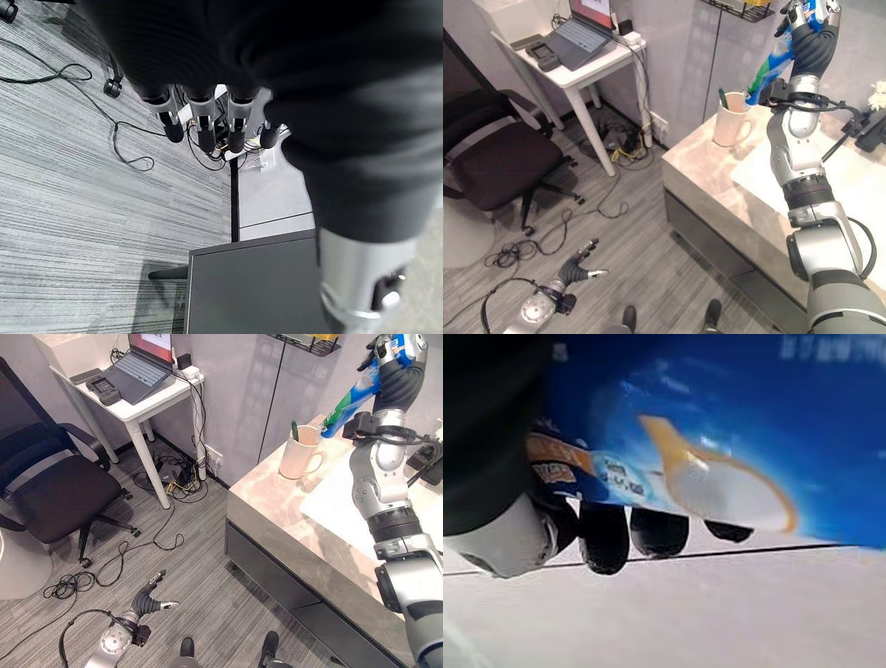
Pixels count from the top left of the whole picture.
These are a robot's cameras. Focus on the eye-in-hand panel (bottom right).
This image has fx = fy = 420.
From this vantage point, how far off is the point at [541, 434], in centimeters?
9.0 cm.
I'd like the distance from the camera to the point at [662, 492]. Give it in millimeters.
89 mm.
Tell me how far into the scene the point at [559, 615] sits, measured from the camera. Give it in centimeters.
77.0 cm.
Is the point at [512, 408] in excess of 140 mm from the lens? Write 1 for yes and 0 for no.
0
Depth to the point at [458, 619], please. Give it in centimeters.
91.5 cm.
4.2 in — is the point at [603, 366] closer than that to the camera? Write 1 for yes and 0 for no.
1
